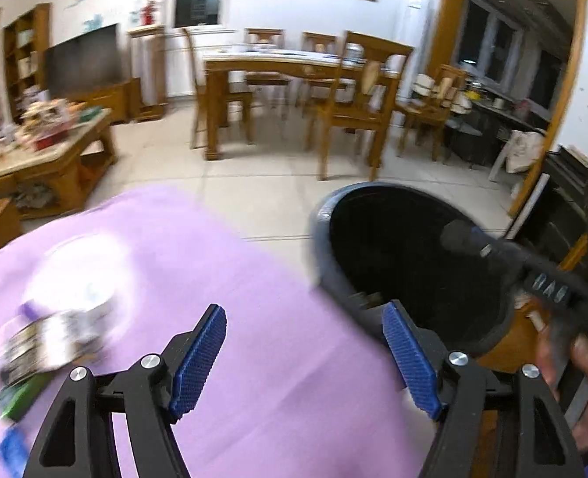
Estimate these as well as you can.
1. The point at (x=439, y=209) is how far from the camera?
The camera sees the point at (x=439, y=209) at a depth of 37.4 cm.
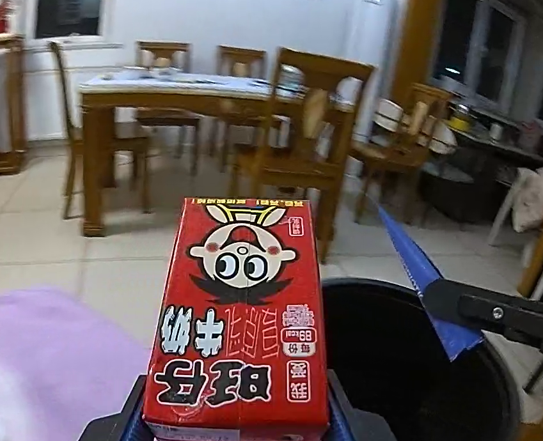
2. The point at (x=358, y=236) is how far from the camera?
The camera sees the point at (x=358, y=236) at a depth of 244.2 cm.
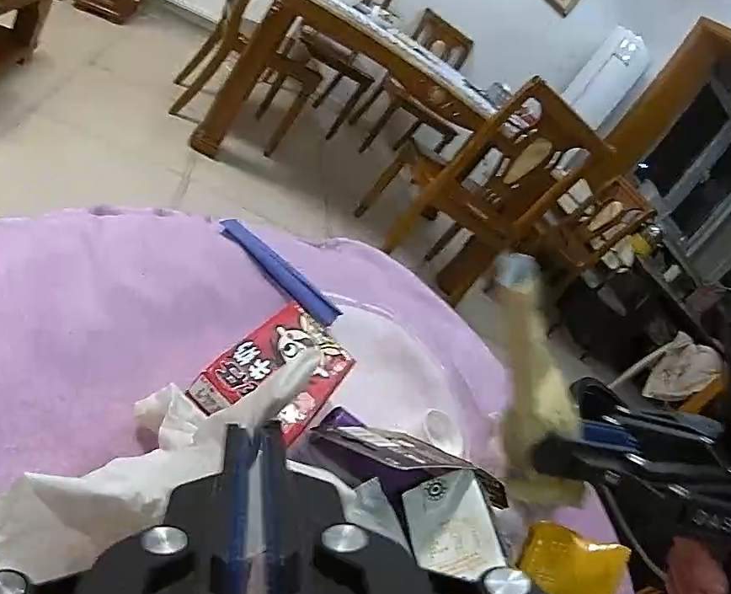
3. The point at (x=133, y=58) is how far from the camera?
The camera sees the point at (x=133, y=58) at a depth of 217.3 cm.
